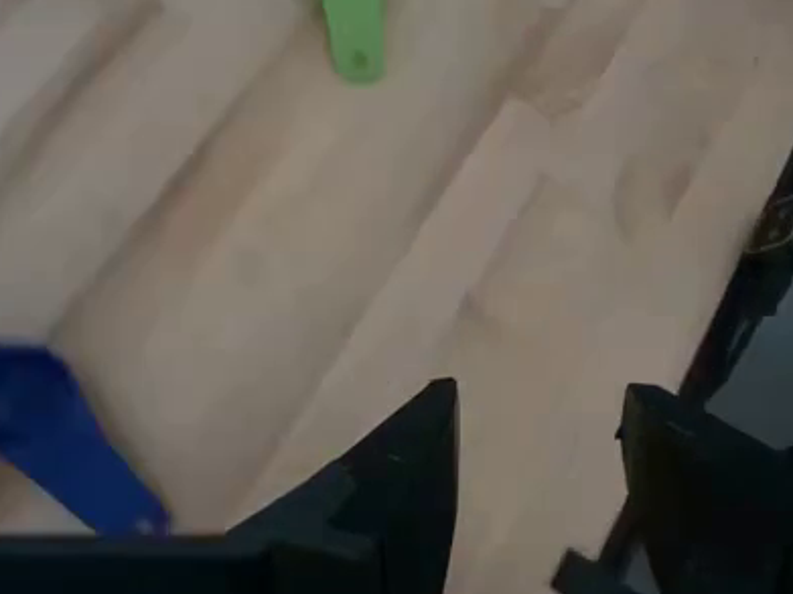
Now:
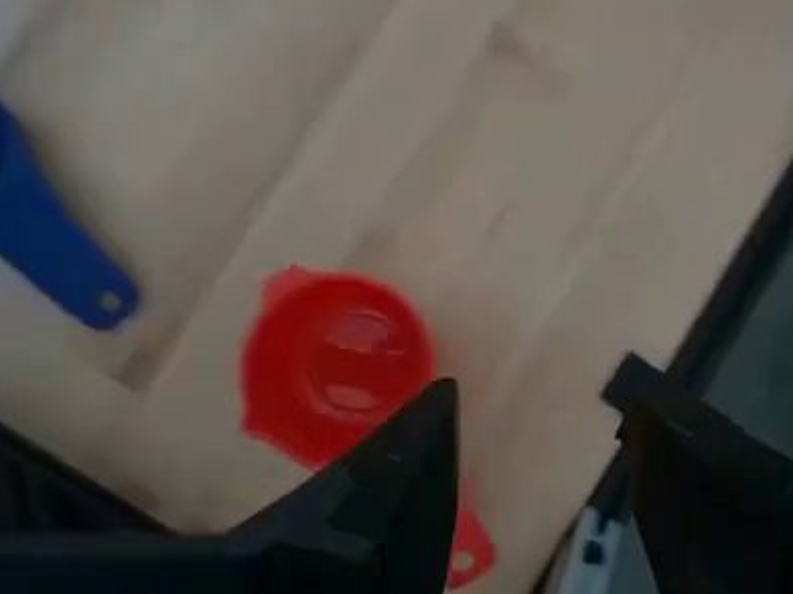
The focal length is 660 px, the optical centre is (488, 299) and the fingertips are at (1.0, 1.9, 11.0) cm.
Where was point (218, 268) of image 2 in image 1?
[241, 494]
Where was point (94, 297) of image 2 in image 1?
[129, 523]
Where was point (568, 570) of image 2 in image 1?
out of view
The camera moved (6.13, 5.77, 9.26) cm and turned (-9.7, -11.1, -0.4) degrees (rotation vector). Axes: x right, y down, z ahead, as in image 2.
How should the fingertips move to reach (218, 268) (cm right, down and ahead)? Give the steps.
Match in image 1: (241, 494)
Lens distortion: small
Without the rotation = (241, 494) rotated by (9.7, 11.1, 0.4) degrees = (384, 369)
Disparity in x = 384 - 218 = 166 px
Pixels from centre = 384 - 488 = -104 px
Depth = (focal length · move right - pixels from centre · move ahead) / disparity = (660 · 6.13 - (-104) · 9.26) / 166 = (4045.8 - (-963.04)) / 166 = 5008.84 / 166 = 30.2 cm
Right of the camera = (x - centre x) · depth / focal length = (218 - 488) · 30.2 / 660 = -12.4 cm
Down from the camera = (y - centre y) · depth / focal length = (268 - 299) · 30.2 / 660 = -1.4 cm
Offset = (right, down, depth) - fingertips = (-12.4, -1.4, 30.2) - (1.0, 1.9, 11.0) = (-13.4, -3.3, 19.2) cm
Between the fingers? no
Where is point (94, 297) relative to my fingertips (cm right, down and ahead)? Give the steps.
Match in image 1: (129, 523)
Lens distortion: small
Without the rotation = (129, 523) rotated by (9.7, 11.1, 0.4) degrees = (290, 390)
Disparity in x = 290 - 94 = 196 px
Pixels from centre = 290 - 488 = -198 px
Depth = (focal length · move right - pixels from centre · move ahead) / disparity = (660 · 6.13 - (-198) · 9.26) / 196 = (4045.8 - (-1833.48)) / 196 = 5879.28 / 196 = 30.0 cm
Right of the camera ≈ -18.1 cm
Down from the camera ≈ -0.1 cm
Offset = (right, down, depth) - fingertips = (-18.1, -0.1, 30.0) - (1.0, 1.9, 11.0) = (-19.1, -2.0, 19.0) cm
Between the fingers? no
